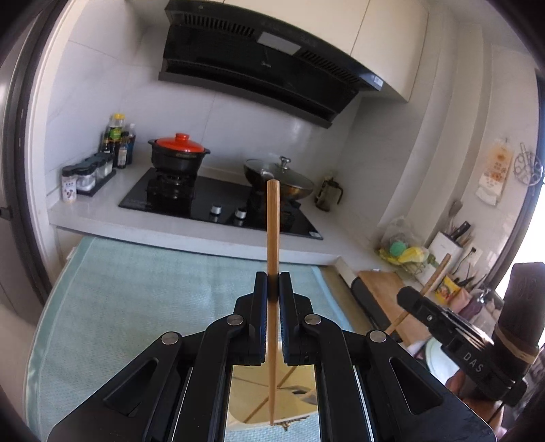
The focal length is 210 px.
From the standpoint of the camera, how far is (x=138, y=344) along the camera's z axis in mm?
292

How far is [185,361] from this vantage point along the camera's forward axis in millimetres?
67

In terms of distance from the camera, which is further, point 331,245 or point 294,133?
point 294,133

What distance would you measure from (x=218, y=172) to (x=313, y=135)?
55.8 centimetres

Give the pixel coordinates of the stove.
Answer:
(218, 203)

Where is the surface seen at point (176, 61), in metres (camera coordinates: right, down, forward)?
(-0.392, -0.685, 0.611)

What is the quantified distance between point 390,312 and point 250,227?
1.739 feet

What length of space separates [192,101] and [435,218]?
126.2cm

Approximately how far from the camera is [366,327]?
54.0 cm

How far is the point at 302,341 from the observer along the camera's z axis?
0.078 meters

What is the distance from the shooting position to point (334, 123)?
1.080 metres

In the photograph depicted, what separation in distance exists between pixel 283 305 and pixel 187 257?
0.518 metres

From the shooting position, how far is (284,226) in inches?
31.84

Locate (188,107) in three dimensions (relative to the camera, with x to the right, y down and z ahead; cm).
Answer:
(-39.6, -57.0, 84.5)

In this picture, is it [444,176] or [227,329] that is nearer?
[227,329]

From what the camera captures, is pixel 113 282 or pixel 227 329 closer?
pixel 227 329

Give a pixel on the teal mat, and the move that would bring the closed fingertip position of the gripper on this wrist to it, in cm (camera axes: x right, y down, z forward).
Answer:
(136,288), offset (-31.0, 11.2, 26.8)

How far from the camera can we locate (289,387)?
0.255 metres

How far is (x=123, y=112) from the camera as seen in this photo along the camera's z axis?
0.731 meters
